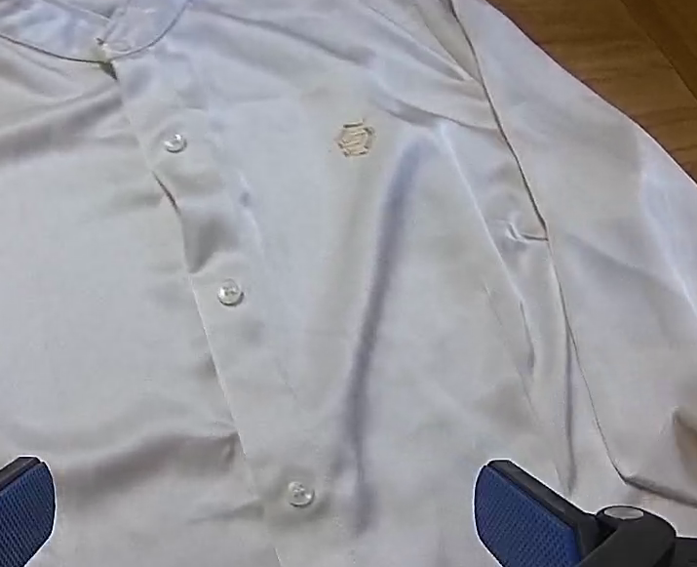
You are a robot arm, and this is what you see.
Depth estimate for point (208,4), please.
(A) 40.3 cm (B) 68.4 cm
A

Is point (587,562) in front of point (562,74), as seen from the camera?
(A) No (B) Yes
B

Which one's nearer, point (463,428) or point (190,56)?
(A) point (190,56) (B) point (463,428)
B

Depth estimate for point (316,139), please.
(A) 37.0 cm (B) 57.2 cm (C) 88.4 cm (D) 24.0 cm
A

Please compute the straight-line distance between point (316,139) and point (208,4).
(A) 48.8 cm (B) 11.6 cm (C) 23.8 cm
B

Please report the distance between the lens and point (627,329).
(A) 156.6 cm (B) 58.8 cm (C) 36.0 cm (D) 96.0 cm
C

